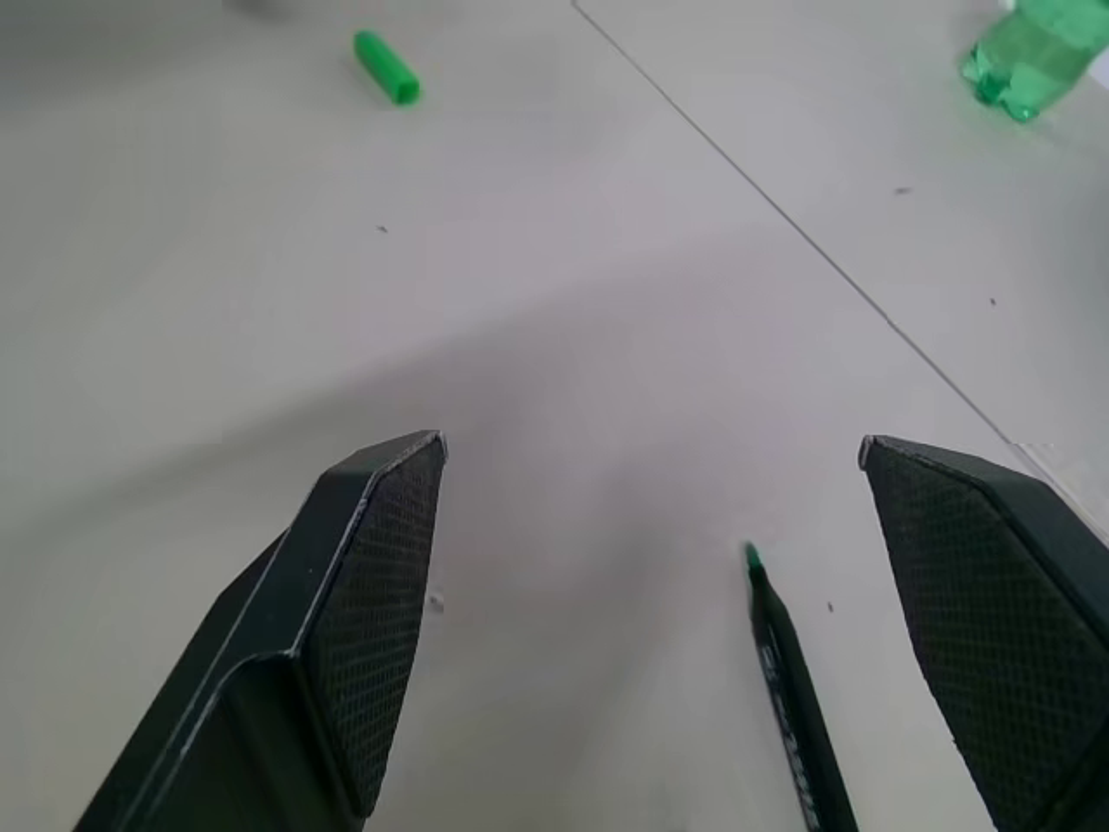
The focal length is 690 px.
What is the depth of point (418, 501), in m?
0.090
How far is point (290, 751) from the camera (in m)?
0.061
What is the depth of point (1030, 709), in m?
0.063
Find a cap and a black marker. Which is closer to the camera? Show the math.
Cap: at (389, 68), depth ≈ 23.0 cm
Black marker: at (791, 694), depth ≈ 16.6 cm
Compare the depths: 16.6 < 23.0
Closer: black marker
